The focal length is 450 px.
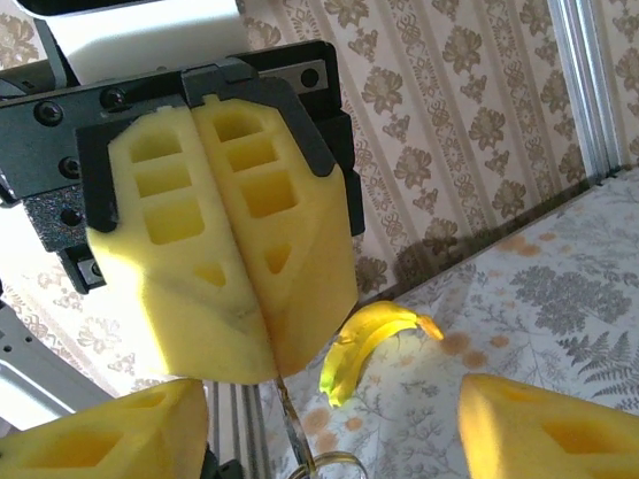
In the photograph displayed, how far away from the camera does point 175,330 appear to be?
0.081 meters

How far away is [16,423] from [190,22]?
398 mm

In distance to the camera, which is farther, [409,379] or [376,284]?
[376,284]

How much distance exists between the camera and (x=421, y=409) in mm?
516

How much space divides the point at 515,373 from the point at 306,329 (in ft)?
1.604

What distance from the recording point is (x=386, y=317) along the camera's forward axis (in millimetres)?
613

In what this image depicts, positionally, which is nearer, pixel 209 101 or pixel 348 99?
pixel 209 101

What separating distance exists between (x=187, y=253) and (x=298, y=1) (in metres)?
0.631

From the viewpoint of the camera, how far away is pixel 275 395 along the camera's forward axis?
2.132 ft

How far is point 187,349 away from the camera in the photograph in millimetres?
83

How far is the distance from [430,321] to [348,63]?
0.386 meters

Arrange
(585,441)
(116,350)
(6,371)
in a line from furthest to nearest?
(116,350)
(6,371)
(585,441)

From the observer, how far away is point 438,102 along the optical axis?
0.705m

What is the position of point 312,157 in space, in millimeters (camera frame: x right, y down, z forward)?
(-2, -17, 96)

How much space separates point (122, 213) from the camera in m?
0.085

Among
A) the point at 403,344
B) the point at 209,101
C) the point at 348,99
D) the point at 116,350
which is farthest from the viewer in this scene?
the point at 116,350

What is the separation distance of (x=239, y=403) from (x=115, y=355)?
0.222 m

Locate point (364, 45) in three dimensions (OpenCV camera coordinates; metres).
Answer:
(0.067, -0.287, 0.652)

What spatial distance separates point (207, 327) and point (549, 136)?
0.831m

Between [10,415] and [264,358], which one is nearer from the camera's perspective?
[264,358]

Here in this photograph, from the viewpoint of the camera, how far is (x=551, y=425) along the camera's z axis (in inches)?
2.80

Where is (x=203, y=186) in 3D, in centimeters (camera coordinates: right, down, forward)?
(-2.3, -1.1, 9.0)

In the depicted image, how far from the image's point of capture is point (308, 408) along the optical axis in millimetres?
599
